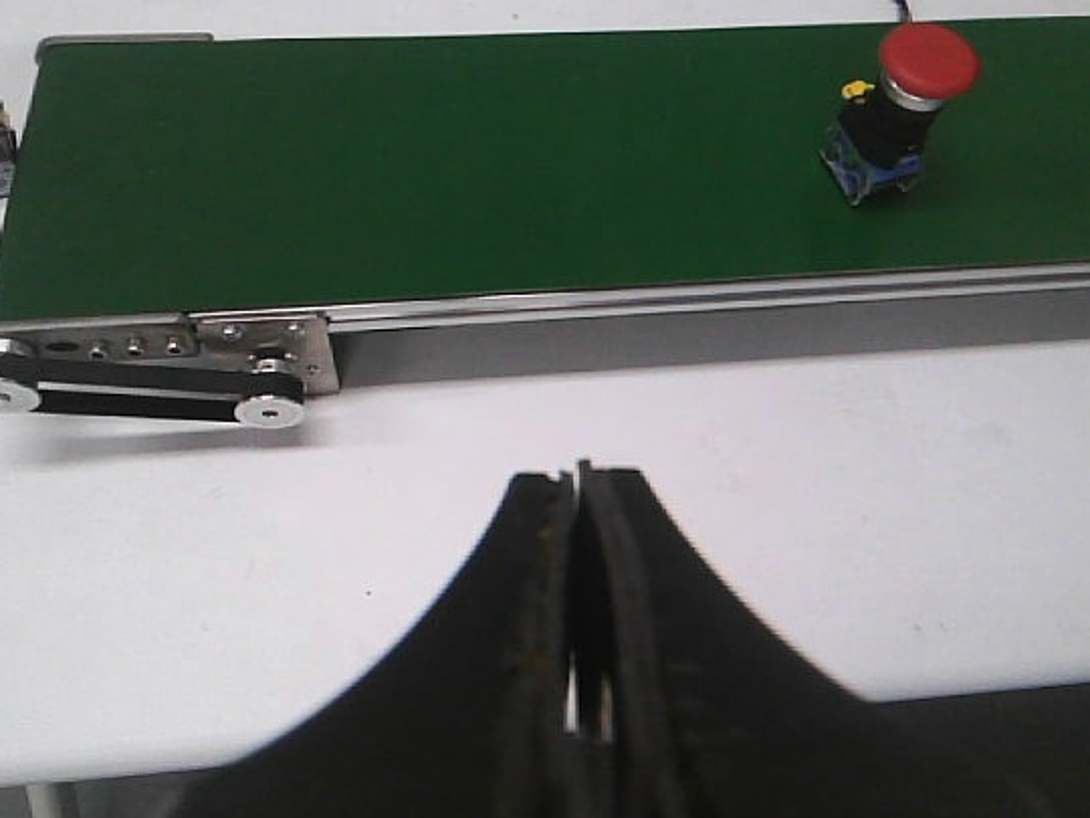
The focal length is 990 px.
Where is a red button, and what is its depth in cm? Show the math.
Location: (929, 61)
Endpoints: (881, 60), (979, 60)
Size in the image = 979 − 881 = 98 px
Real size ≈ 3.8 cm
Distance from the camera = focal length × real size ÷ size in the image = 990 × 3.8 ÷ 98 = 38.4 cm
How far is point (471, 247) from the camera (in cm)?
40.9
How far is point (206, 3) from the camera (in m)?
0.57
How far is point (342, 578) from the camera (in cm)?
40.3
